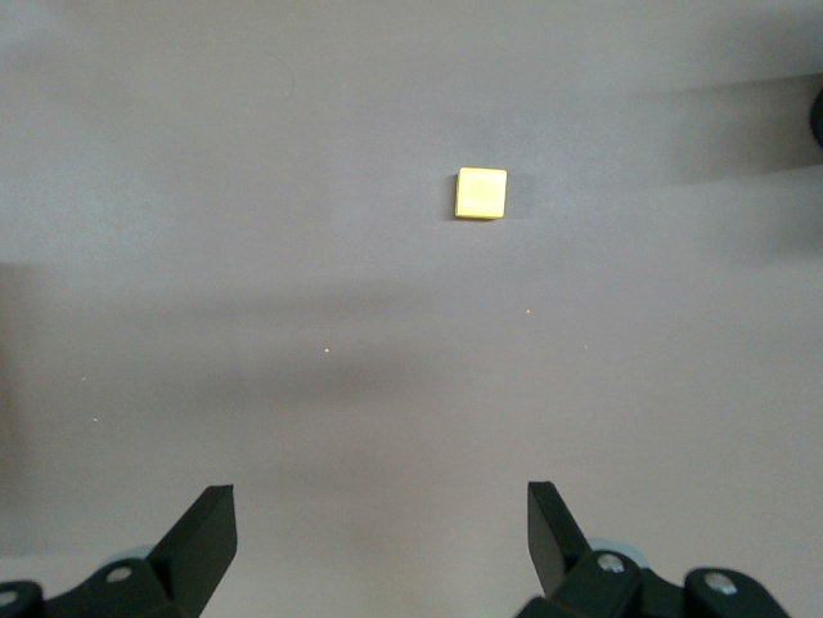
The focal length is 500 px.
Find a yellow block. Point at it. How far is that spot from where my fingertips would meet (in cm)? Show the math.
Where the fingertips would meet: at (381, 492), depth ≈ 16.4 cm
Yellow block: at (481, 187), depth ≈ 53.0 cm
Ahead = object depth - fingertip depth = 53.0 - 16.4 = 36.6 cm
Right of the fingertips ≈ 8.2 cm
Down from the fingertips ≈ -19.1 cm
Distance = √(ahead² + right² + down²) = √(36.6² + 8.2² + (-19.1)²) = 42.1 cm
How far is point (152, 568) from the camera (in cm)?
11.0
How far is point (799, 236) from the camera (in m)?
0.565
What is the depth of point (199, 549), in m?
0.124
